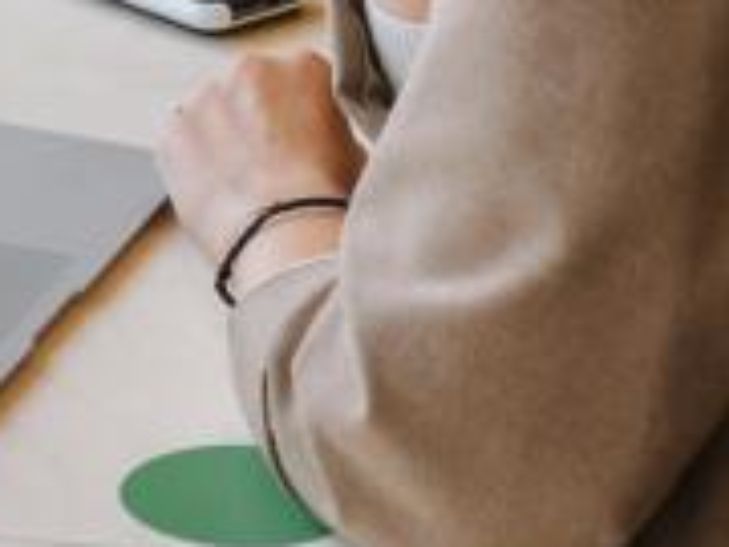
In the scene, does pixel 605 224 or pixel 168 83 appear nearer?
pixel 605 224

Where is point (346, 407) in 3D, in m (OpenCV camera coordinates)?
(-0.01, 0.04, 1.09)

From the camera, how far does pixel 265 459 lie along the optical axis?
1164 mm

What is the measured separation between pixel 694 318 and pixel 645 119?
0.21 ft

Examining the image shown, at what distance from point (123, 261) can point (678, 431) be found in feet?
1.02

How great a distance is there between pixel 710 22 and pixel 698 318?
92 millimetres

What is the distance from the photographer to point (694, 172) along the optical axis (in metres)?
1.01

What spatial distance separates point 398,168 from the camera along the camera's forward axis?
1.07 meters

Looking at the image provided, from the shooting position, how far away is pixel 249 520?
1143 millimetres

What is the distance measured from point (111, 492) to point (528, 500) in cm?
16

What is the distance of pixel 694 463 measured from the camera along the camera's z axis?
111 cm

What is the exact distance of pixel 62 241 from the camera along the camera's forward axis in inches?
51.2

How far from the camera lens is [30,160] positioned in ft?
4.43

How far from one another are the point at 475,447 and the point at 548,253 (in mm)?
76

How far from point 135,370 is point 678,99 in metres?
0.30

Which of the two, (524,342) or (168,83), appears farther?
(168,83)

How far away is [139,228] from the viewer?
1313 millimetres

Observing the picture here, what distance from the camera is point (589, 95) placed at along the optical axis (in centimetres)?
101

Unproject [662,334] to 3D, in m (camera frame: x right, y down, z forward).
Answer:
(0.09, 0.02, 1.03)

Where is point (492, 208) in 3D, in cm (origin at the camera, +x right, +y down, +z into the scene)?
(4, -2, 104)
